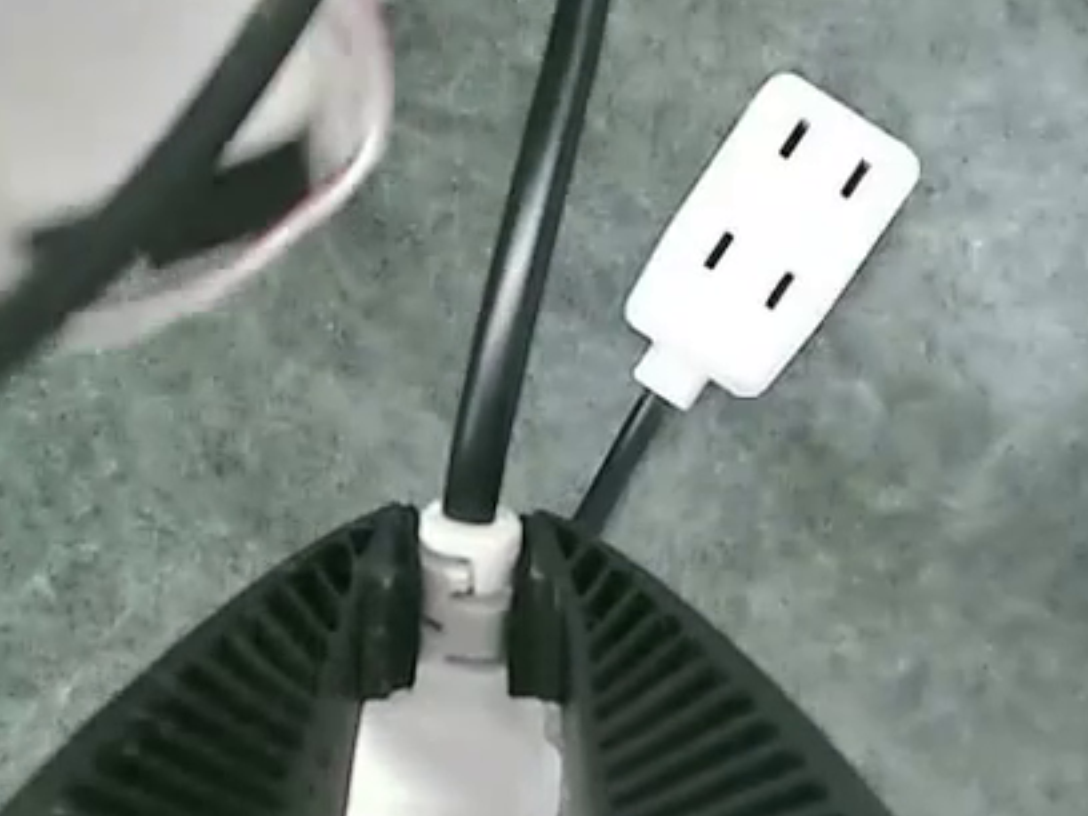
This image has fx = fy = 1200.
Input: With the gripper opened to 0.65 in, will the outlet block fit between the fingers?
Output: no
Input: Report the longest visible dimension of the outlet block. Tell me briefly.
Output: Approximately 2.2 in.
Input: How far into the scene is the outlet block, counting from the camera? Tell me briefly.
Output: 7.8 in, roughly.
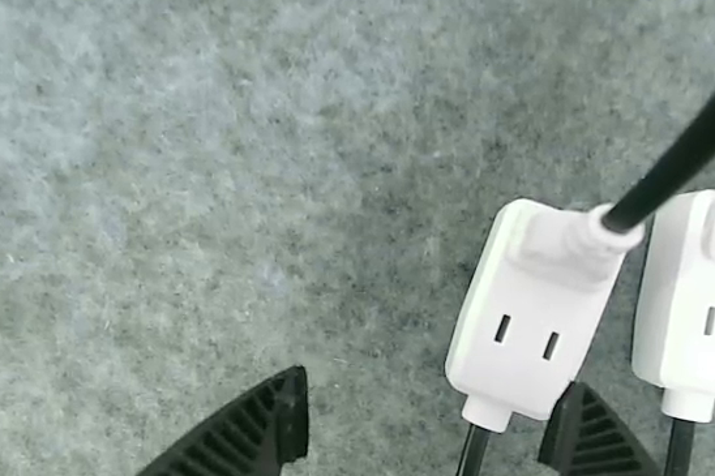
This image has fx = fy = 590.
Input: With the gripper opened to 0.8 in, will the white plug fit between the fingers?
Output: no
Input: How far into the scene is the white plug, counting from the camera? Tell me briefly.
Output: 4.7 in, roughly.
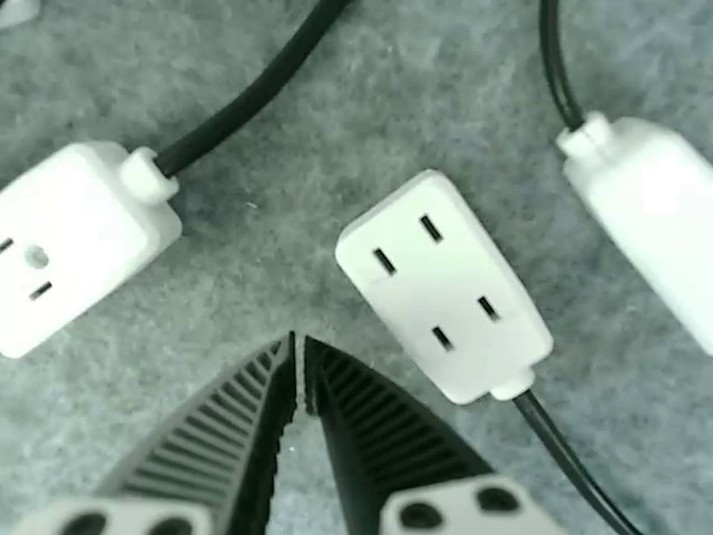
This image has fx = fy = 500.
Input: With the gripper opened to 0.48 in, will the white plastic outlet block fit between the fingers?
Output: no
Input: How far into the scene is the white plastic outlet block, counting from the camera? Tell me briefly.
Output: 4.3 in, roughly.
